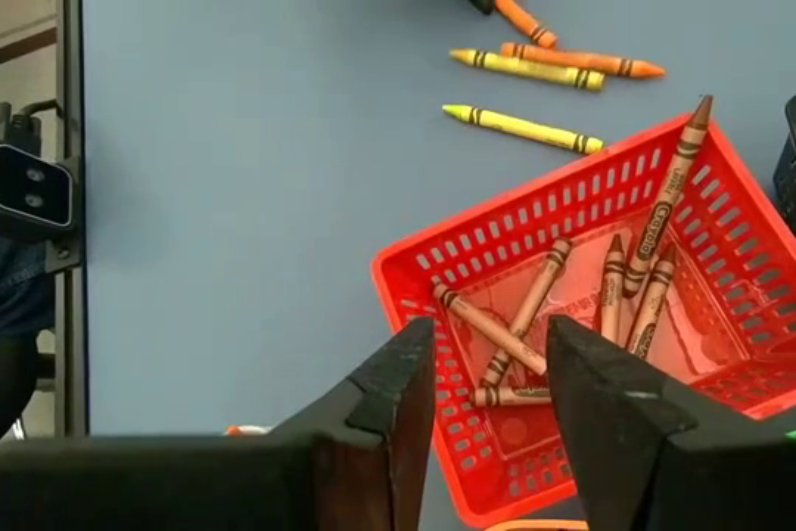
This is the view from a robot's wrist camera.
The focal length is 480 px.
the red tray near (761, 341) lateral side = right
the orange crayon near (622, 67) lateral side = right
depth at the red tray near (761, 341) (cm) = 20.4
